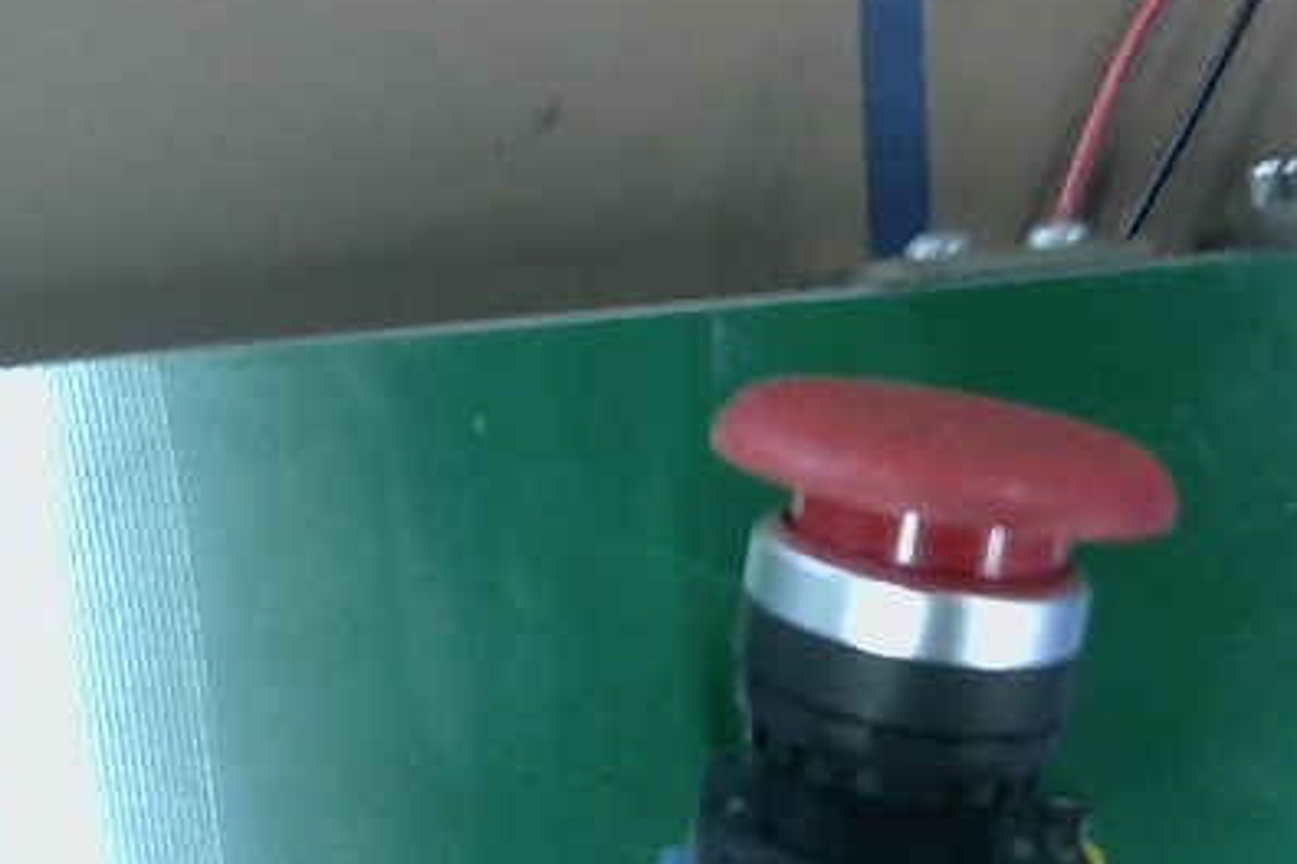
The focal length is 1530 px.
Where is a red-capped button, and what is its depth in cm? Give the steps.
Pixel: (944, 484)
Edge pixels: (717, 448), (1170, 523)
Apparent span = √((1170 − 717)² + (523 − 448)²) = 459 px
True span ≈ 4.3 cm
Depth = focal length × true span ÷ apparent span = 1530 × 4.3 ÷ 459 = 14.3 cm
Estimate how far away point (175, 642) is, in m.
0.182
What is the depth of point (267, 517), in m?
0.181
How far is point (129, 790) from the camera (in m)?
0.184
